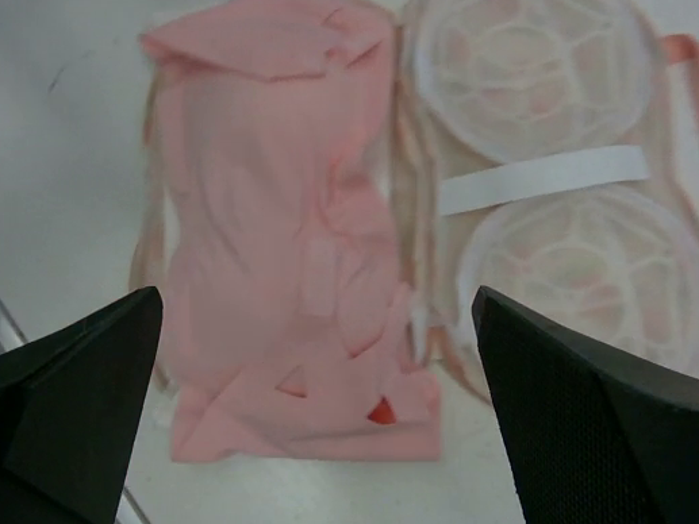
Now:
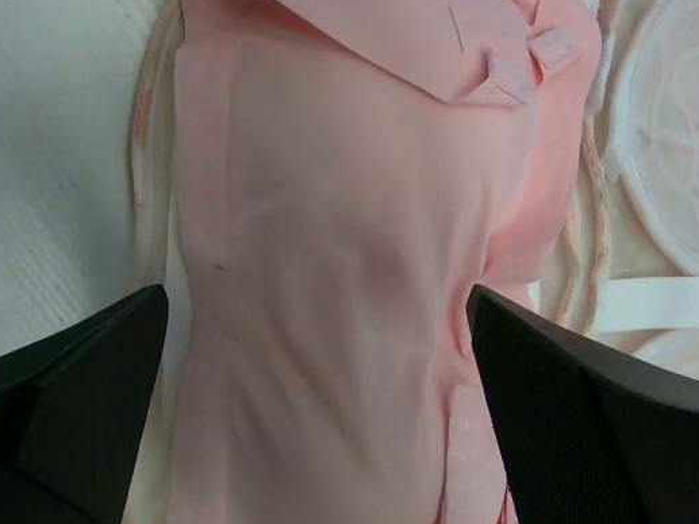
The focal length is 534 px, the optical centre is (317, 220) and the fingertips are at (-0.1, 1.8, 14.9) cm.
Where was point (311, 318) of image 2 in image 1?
[221, 204]
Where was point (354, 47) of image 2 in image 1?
[225, 66]
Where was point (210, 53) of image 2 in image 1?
[172, 91]
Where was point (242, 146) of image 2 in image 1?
[185, 128]
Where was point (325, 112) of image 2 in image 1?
[216, 100]
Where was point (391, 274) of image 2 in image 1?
[262, 177]
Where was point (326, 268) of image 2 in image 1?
[226, 179]
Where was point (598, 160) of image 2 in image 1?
[414, 103]
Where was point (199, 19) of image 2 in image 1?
[168, 78]
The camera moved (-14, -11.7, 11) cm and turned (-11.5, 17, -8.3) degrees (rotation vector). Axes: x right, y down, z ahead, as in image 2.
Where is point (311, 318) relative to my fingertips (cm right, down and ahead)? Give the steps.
Same point in image 1: (221, 204)
Lens distortion: small
Without the rotation = (221, 204) rotated by (11.5, -17, 8.3) degrees = (49, 58)
Disparity in x = 49 - 311 = -262 px
Pixels from centre = 49 - 317 = -268 px
Depth = (focal length * move right - pixels from centre * move ahead) / disparity = (534 * (-14) - (-268) * 11) / (-262) = (-7476 - (-2948)) / (-262) = -4528 / (-262) = 17.3 cm
Right of the camera = (x - centre x) * depth / focal length = (311 - 317) * 17.3 / 534 = -0.2 cm
Down from the camera = (y - centre y) * depth / focal length = (318 - 220) * 17.3 / 534 = 3.2 cm
From the fingertips = (right, down, depth) - fingertips = (-0.2, 3.2, 17.3) - (-0.1, 1.8, 14.9) = (-0.1, 1.4, 2.4) cm
Between the fingers? no
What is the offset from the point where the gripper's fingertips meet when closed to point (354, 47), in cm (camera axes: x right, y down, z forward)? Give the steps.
Same point in image 1: (225, 66)
Lens distortion: small
Without the rotation = (225, 66) rotated by (11.5, -17, 8.3) degrees = (68, -110)
Disparity in x = 68 - 354 = -286 px
Pixels from centre = 68 - 317 = -249 px
Depth = (focal length * move right - pixels from centre * move ahead) / disparity = (534 * (-14) - (-249) * 11) / (-286) = (-7476 - (-2739)) / (-286) = -4737 / (-286) = 16.6 cm
Right of the camera = (x - centre x) * depth / focal length = (354 - 317) * 16.6 / 534 = 1.2 cm
Down from the camera = (y - centre y) * depth / focal length = (47 - 220) * 16.6 / 534 = -5.4 cm
From the fingertips = (right, down, depth) - fingertips = (1.2, -5.4, 16.6) - (-0.1, 1.8, 14.9) = (1.3, -7.2, 1.7) cm
Between the fingers? no
